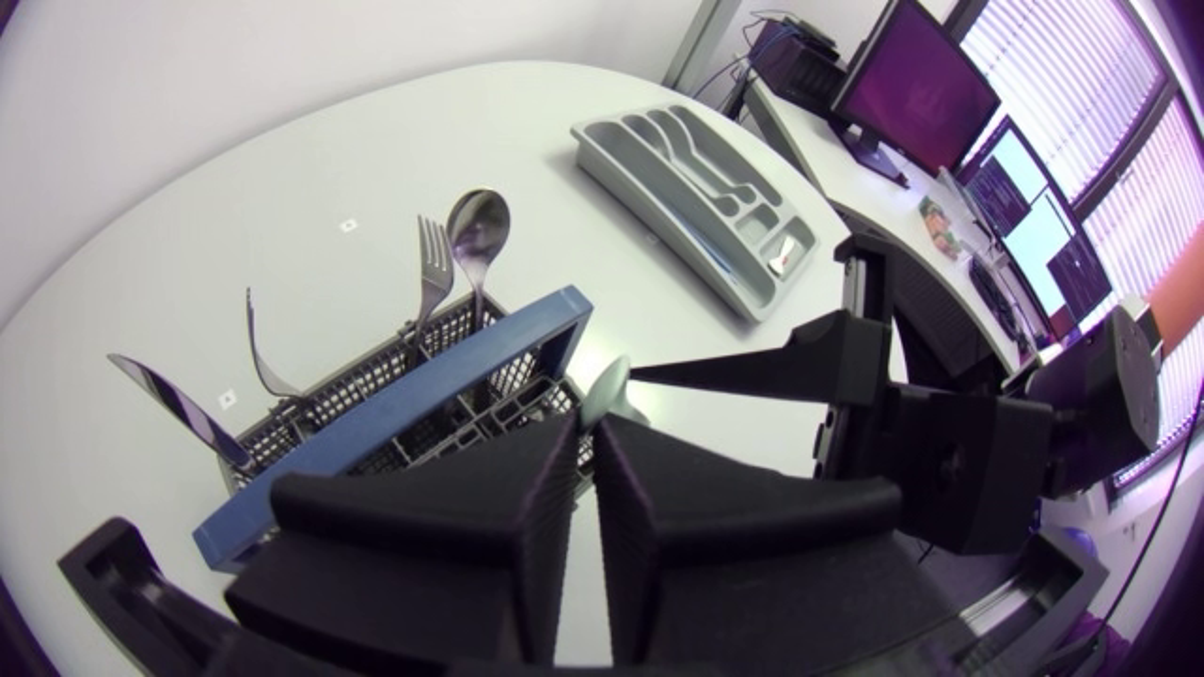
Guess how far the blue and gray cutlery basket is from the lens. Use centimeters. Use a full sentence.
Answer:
The blue and gray cutlery basket lies at roughly 13.4 cm from the camera.
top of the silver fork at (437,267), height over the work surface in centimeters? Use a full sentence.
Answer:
Measured up from the work surface, the highest point of the silver fork at (437,267) is at 18.3 cm.
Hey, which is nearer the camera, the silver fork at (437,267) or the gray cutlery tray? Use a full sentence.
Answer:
Measured from the camera, the closer of the silver fork at (437,267) and the gray cutlery tray is the silver fork.
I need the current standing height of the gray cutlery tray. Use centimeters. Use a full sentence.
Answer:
As it sits, the gray cutlery tray is 5.8 cm tall.
